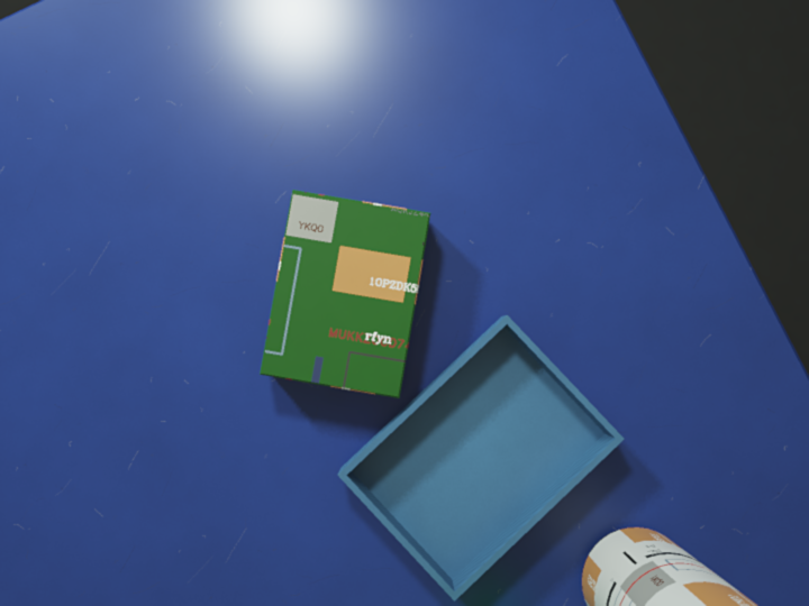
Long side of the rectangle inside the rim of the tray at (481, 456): 10.4 cm
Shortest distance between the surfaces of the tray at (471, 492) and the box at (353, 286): 0.6 cm
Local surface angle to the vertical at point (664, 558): 0 deg
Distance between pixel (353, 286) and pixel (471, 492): 11.8 cm
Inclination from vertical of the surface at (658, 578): 0 deg
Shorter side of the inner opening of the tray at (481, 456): 7.4 cm
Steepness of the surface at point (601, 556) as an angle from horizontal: 90 deg
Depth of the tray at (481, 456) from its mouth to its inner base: 2.0 cm
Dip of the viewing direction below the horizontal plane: 87 deg
